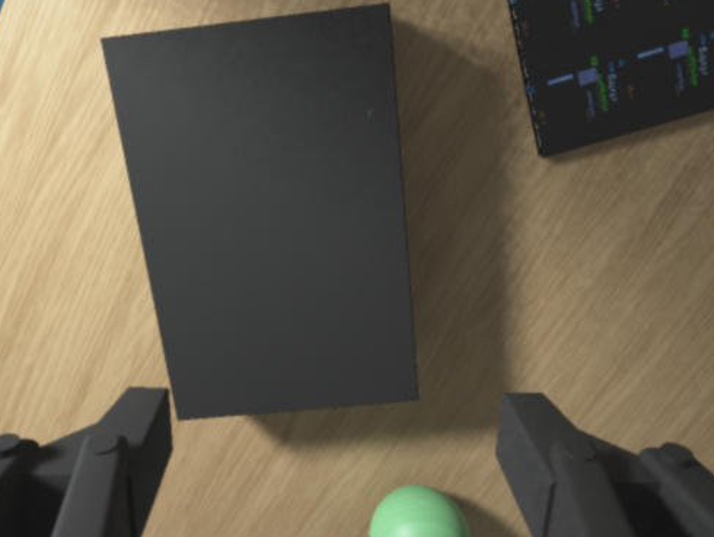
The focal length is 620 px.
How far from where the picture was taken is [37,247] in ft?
1.278

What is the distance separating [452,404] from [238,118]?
0.799 ft

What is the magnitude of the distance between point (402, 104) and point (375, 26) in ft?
0.244

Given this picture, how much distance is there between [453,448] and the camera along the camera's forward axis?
446 millimetres

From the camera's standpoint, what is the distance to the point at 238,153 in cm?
31.7

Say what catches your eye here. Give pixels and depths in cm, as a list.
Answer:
- box [271, 209]: 32.7 cm
- book [641, 12]: 34.9 cm

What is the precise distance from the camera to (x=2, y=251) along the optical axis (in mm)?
390

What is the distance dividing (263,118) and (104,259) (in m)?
0.158

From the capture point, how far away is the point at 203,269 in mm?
336

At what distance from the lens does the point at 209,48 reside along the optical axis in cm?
30.0

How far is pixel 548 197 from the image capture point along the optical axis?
0.391 meters

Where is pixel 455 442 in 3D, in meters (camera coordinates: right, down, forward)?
(0.068, 0.121, 0.445)

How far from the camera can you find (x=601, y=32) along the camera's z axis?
1.152 feet

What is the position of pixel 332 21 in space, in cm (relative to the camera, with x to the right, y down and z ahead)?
(-1.2, -11.9, 29.8)
